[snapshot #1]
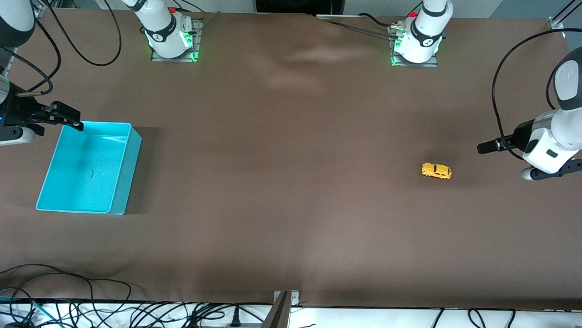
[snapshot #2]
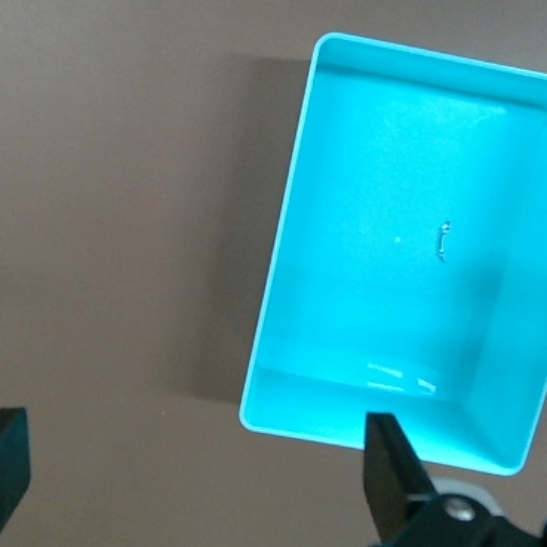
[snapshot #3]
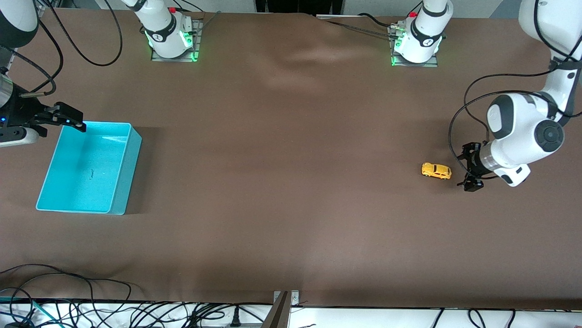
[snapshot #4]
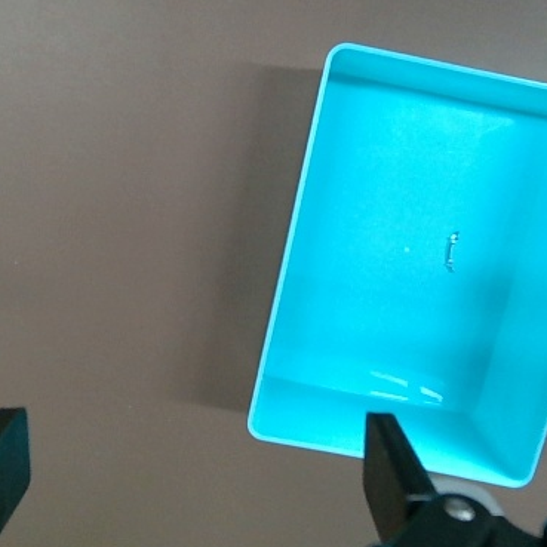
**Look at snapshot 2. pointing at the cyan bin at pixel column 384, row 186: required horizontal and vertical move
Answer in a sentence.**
Shift 15cm to the right and 4cm up.

